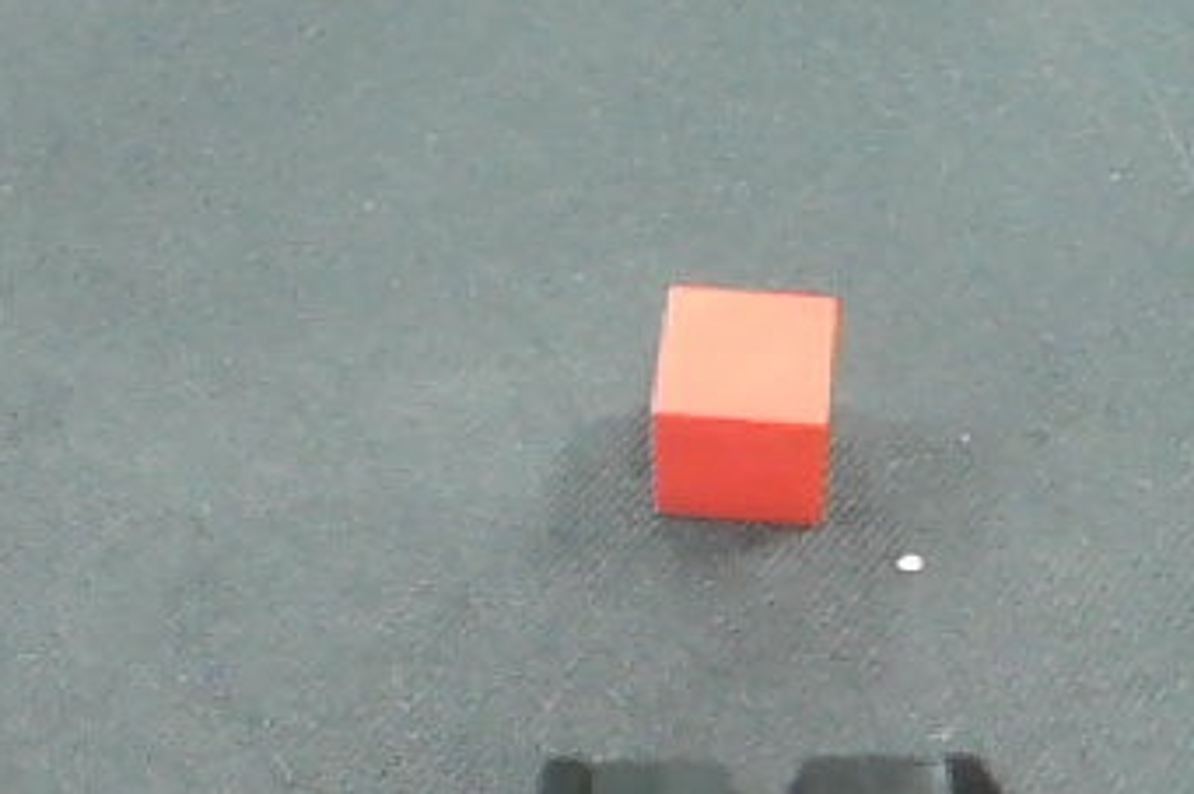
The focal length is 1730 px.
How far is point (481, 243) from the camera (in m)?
0.399
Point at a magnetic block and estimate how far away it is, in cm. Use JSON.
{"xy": [740, 386], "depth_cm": 33.0}
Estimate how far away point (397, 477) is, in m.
0.355
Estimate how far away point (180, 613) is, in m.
0.334
